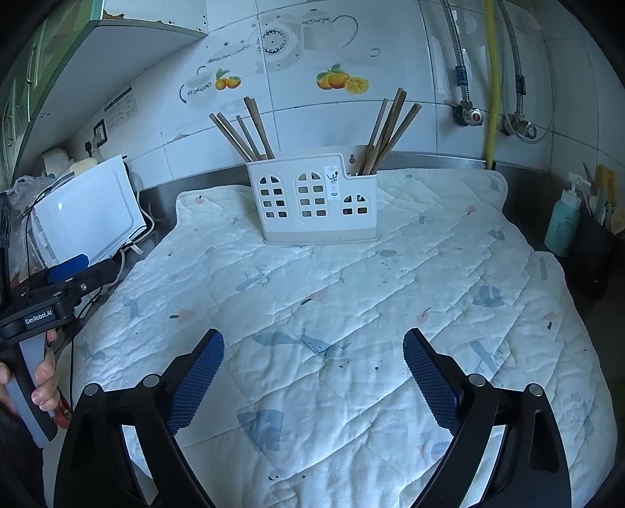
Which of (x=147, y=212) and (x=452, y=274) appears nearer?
(x=452, y=274)

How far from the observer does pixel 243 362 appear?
0.220 m

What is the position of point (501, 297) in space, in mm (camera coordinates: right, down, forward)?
(233, 38, 225)

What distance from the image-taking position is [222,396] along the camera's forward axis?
0.190 metres

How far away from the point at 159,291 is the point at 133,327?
79 millimetres

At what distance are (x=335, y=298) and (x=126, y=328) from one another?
0.306m

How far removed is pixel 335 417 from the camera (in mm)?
165

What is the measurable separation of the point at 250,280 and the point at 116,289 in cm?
30.4

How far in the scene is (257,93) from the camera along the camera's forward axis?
0.401 m

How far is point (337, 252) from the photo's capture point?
0.356m

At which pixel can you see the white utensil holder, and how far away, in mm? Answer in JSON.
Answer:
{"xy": [318, 199], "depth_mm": 342}

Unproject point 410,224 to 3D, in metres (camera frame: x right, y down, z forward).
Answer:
(0.177, -0.073, 0.400)

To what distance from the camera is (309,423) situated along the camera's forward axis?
0.163 meters

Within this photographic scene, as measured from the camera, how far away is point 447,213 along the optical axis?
413mm

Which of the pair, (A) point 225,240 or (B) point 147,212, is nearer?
(A) point 225,240

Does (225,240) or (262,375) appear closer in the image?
(262,375)

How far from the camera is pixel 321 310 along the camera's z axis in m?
0.266

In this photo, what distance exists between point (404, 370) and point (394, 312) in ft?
0.241
